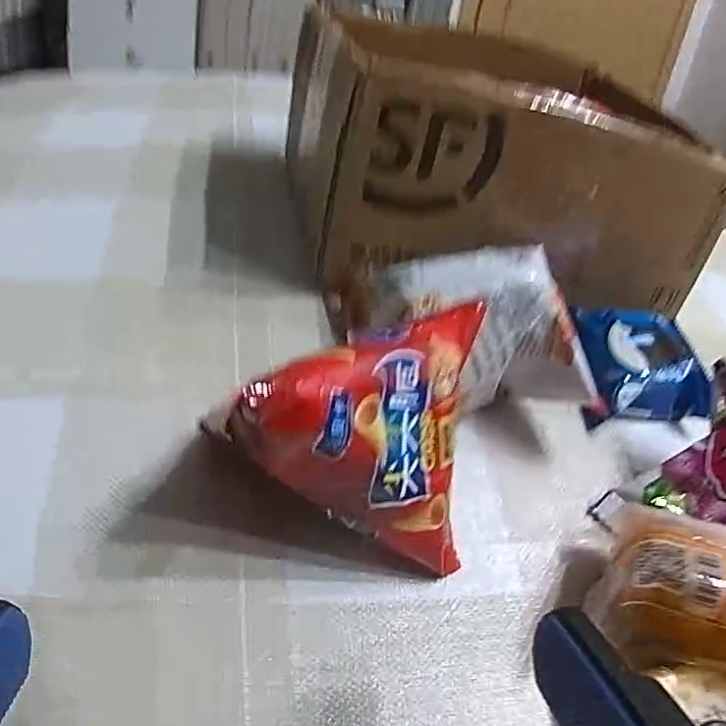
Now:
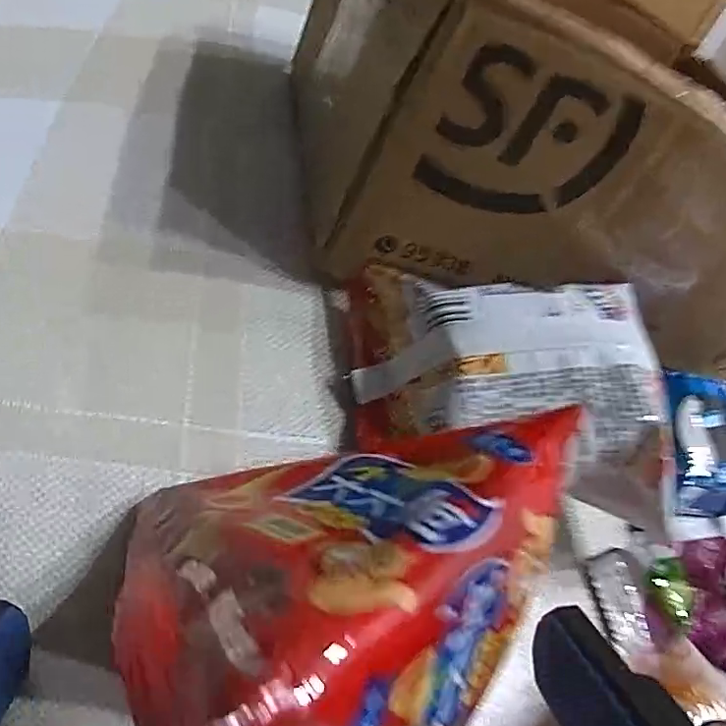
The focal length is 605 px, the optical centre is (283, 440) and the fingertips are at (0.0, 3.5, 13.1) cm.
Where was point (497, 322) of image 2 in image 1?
[431, 277]
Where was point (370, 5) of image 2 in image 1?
[322, 96]
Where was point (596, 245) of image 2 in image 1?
[510, 222]
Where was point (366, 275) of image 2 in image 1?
[348, 275]
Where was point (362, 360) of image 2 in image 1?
[351, 326]
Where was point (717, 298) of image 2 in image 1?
[626, 246]
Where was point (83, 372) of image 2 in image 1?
[162, 358]
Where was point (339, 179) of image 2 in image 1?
[318, 217]
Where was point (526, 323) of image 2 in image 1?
[452, 273]
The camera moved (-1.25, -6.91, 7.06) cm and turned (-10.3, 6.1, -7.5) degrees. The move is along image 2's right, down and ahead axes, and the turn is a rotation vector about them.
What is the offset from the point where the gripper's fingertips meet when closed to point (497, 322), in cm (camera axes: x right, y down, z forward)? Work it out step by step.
Match in image 1: (431, 277)
Lens distortion: small
Without the rotation = (431, 277) rotated by (10.3, -6.1, 7.5) degrees = (399, 177)
Disparity in y = 177 − 322 = -145 px
Pixels from centre = 177 − 440 = -263 px
Depth = (focal length × move down − pixels from centre × move ahead) / disparity = (605 × (-6.91) − (-263) × 7.06) / (-145) = (-4180.55 − (-1856.78)) / (-145) = -2323.77 / (-145) = 16.0 cm
Right of the camera ≈ 6.0 cm
Down from the camera ≈ -3.3 cm
From the fingertips = (right, down, depth) − fingertips = (6.0, -3.3, 16.0) − (0.0, 3.5, 13.1) = (6.0, -6.8, 2.9) cm
If I closed now, would that point be between the fingertips? no
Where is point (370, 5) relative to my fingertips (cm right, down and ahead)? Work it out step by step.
Match in image 1: (322, 96)
Lens distortion: too large to triangulate
Depth ≈ 17.0 cm
Right of the camera ≈ 3.1 cm
Down from the camera ≈ -15.2 cm
From the fingertips = (right, down, depth) − fingertips = (3.1, -15.2, 17.0) − (0.0, 3.5, 13.1) = (3.1, -18.7, 3.9) cm
If I closed now, would that point be between the fingertips? no
